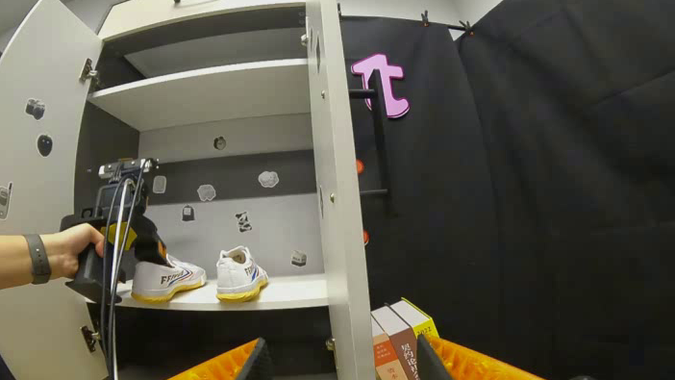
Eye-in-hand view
Please tell me whether the spot at pixel [396, 105] or the spot at pixel [542, 88] is farther from the camera.
spot at pixel [396, 105]
Depth-wise, how much farther is the spot at pixel [547, 66] than the spot at pixel [90, 241] (centimetres)? Just the number.
41.5
What's the additional depth of the spot at pixel [451, 333] compared with the spot at pixel [591, 174] (centimetres)? Just the number.
23.1
What's the depth to the spot at pixel [275, 301] (centimetres)? Just the number.
43.9
Please give distance of the spot at pixel [275, 301] from the spot at pixel [591, 174]. Answer in centimetres. Just the number.
82.9
